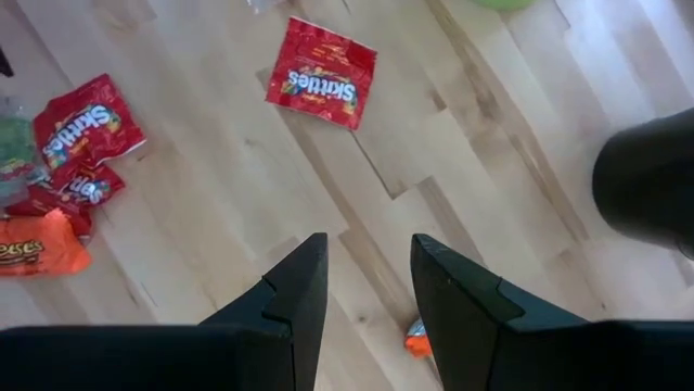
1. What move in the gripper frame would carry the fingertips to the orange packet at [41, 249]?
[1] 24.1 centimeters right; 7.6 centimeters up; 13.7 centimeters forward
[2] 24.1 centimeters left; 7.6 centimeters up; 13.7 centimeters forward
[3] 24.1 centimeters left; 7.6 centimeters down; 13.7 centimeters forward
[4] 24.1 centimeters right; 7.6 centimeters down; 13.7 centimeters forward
[3]
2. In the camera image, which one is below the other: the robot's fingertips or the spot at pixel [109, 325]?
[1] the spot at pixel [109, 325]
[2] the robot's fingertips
[1]
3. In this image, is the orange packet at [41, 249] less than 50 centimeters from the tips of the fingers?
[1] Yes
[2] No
[1]
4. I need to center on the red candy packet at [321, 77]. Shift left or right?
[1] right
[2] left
[2]
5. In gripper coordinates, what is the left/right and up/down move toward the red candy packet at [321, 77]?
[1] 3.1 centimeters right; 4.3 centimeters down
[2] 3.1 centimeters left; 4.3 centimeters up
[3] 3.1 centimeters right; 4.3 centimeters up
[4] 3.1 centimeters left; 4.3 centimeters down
[2]
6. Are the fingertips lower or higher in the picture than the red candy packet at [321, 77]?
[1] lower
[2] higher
[1]
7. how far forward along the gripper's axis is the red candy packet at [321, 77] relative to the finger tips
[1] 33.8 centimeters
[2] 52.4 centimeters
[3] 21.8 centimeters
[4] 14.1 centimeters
[3]
